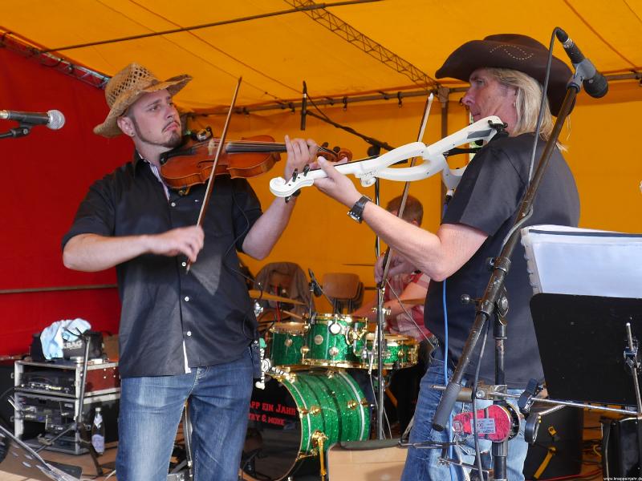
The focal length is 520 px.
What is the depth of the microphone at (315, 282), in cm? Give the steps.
Opposite edges: (308, 269), (322, 294)
Actual size across the line of sight ≈ 16.0 cm
Size in the image = √((322 − 308)² + (294 − 269)²) = 29 px
Depth = focal length × actual size / size in the image = 520 × 16.0 / 29 = 286.9 cm
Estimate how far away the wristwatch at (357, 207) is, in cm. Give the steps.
Opposite edges: (368, 198), (353, 220)
Actual size across the line of sight ≈ 6.6 cm
Size in the image = √((368 − 353)² + (220 − 198)²) = 27 px
Depth = focal length × actual size / size in the image = 520 × 6.6 / 27 = 127.1 cm
